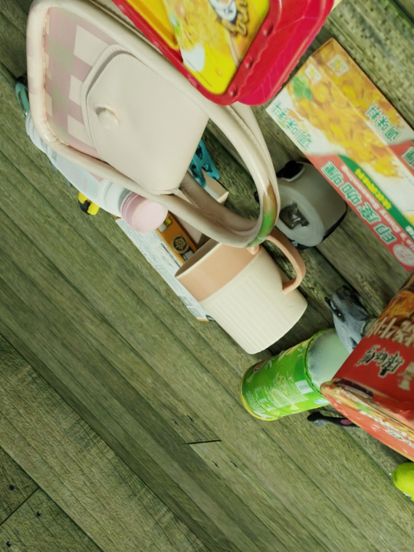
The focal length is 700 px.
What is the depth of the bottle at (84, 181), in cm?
68.8
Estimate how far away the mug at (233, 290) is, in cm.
67.1
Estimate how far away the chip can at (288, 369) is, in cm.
74.6
